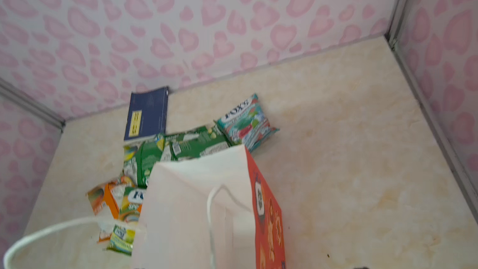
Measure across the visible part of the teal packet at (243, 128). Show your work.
Physical span ≈ 10.7 cm
Edges: (228, 140), (263, 114)
Span in the image = √((263 − 228)² + (140 − 114)²) = 44 px
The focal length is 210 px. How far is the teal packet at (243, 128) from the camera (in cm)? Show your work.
Depth = focal length × physical span / span in the image = 210 × 10.7 / 44 = 51.1 cm
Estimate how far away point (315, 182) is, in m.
0.464
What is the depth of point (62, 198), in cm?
65.1
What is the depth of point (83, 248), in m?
0.556
